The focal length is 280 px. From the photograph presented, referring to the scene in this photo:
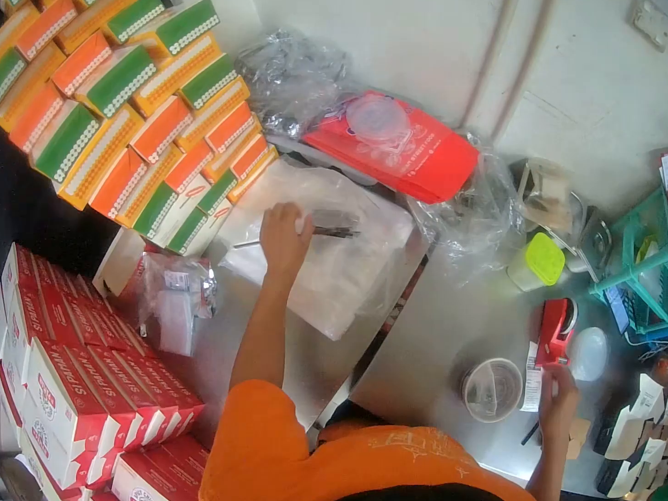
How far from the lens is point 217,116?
469mm

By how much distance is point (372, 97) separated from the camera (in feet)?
2.021

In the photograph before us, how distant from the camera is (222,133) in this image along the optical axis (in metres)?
0.504

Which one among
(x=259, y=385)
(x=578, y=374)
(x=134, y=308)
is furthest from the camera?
(x=134, y=308)

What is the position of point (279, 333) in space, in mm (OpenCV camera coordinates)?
(-82, 125, 408)

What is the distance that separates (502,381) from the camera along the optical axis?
1.430 feet

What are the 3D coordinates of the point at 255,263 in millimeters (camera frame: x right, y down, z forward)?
(-169, 27, 598)

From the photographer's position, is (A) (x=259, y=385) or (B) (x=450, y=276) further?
(B) (x=450, y=276)

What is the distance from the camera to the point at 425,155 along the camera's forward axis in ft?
1.898

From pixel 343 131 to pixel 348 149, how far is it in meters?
0.055

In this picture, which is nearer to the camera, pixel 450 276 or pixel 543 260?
pixel 543 260

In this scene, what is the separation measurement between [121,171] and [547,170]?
89.1 centimetres

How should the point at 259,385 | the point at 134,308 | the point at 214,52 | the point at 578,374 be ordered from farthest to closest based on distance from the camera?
the point at 134,308 → the point at 578,374 → the point at 214,52 → the point at 259,385

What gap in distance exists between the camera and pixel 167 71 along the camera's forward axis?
32.5 cm

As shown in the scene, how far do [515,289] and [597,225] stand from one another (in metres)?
0.304

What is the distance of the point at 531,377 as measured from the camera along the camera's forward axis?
1.539 feet

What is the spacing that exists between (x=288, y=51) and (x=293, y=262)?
54.2 cm

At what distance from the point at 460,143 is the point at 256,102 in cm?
50.6

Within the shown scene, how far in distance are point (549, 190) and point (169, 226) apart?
86.5 cm

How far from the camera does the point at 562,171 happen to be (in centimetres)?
51.9

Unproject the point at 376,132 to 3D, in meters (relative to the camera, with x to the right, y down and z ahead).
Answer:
(0.097, -0.267, 0.597)

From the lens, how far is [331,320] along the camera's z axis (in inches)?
22.28
